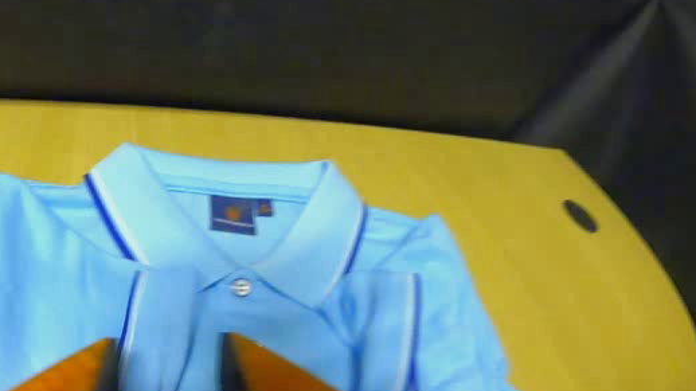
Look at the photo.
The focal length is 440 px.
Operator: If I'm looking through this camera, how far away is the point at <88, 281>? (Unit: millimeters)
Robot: 151 mm.
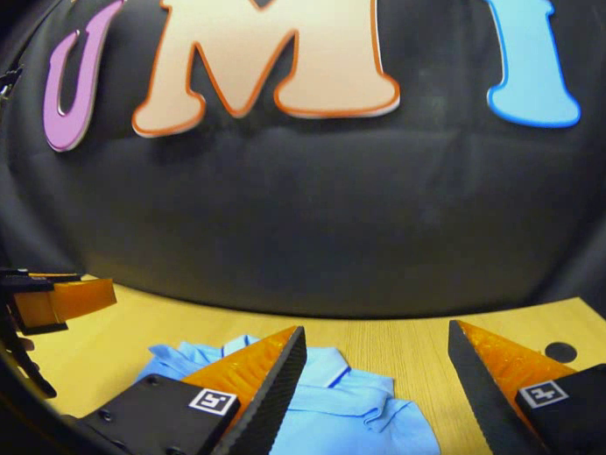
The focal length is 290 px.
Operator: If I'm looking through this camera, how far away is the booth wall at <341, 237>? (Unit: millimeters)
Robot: 361 mm.
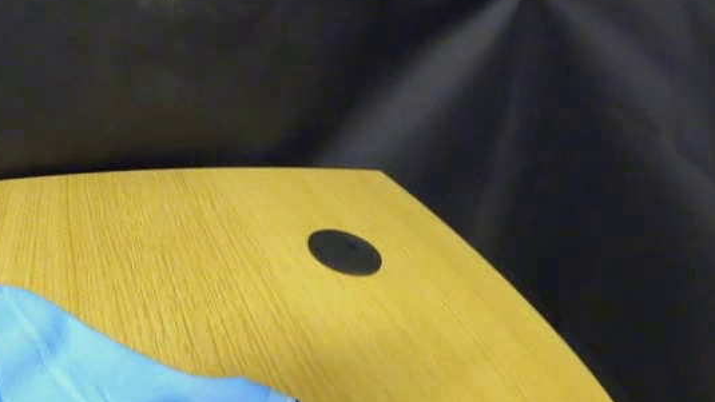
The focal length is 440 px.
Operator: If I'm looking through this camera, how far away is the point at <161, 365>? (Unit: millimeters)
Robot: 162 mm.
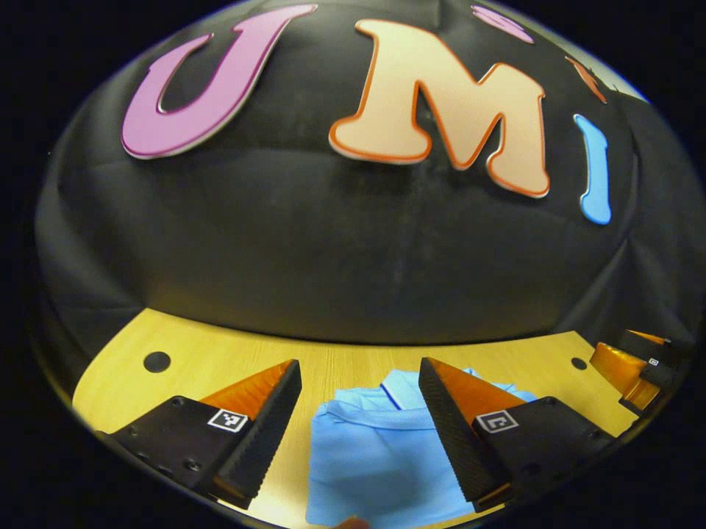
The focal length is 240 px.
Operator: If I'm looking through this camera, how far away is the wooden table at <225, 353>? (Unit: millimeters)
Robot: 309 mm.
